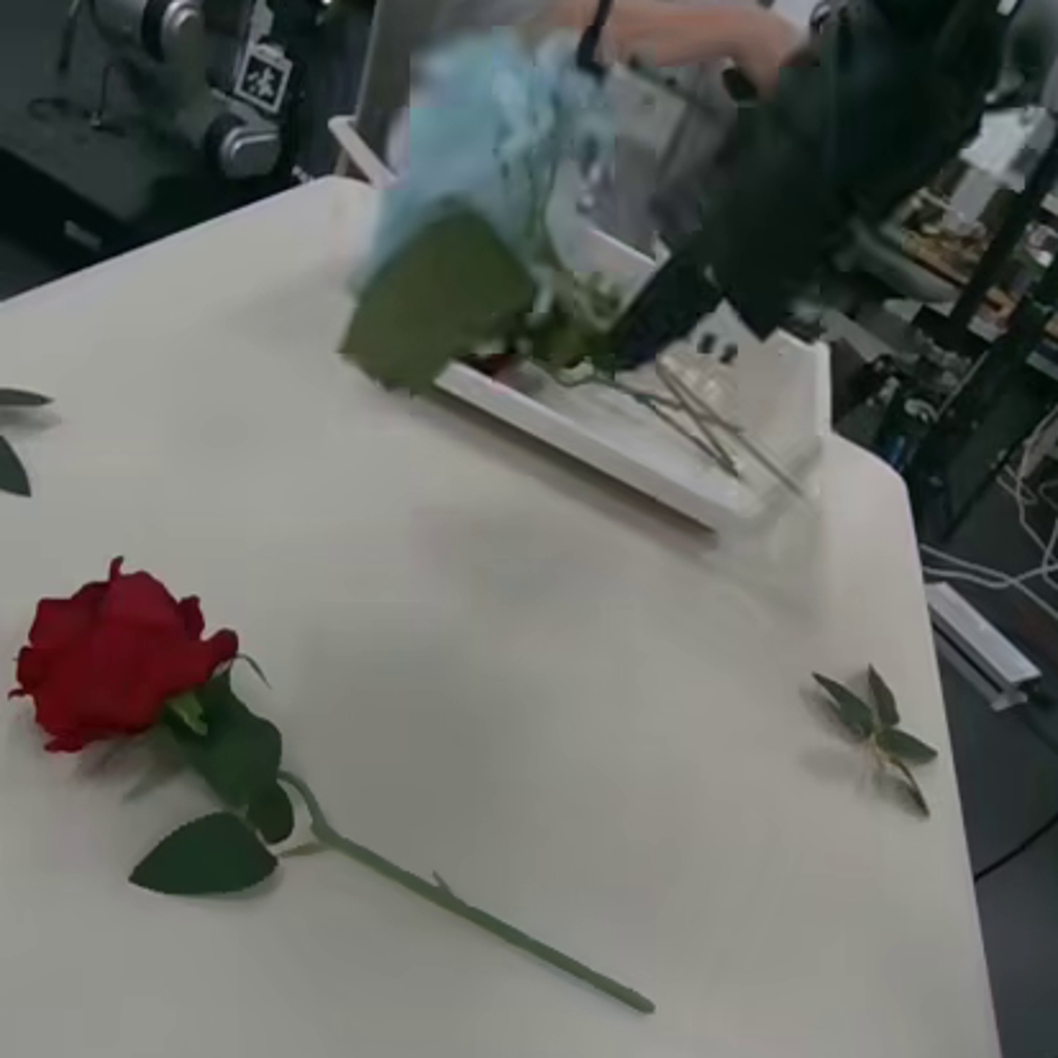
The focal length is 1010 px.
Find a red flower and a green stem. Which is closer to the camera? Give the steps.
Red flower: at (116, 657), depth ≈ 40.1 cm
Green stem: at (318, 821), depth ≈ 45.5 cm
Compare the depths: 40.1 < 45.5
Closer to the camera: red flower
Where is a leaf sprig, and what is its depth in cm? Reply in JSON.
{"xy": [882, 728], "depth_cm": 73.2}
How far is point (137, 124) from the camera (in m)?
2.371
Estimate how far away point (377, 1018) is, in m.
0.401
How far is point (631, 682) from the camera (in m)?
0.643
